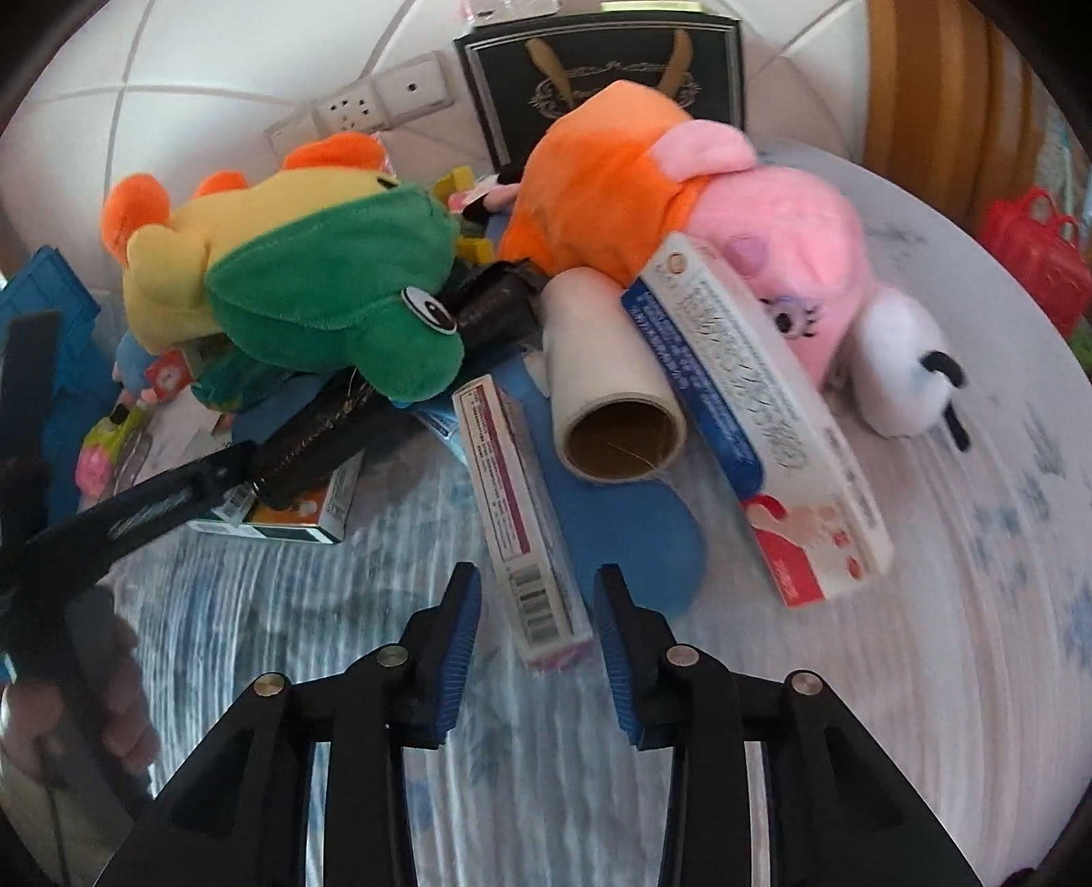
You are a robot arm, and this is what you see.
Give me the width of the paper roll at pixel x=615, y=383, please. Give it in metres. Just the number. 0.04
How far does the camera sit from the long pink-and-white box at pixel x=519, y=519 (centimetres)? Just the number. 13
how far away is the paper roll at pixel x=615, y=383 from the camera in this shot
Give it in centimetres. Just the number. 13
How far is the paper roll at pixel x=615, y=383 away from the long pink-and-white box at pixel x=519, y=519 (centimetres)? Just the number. 5
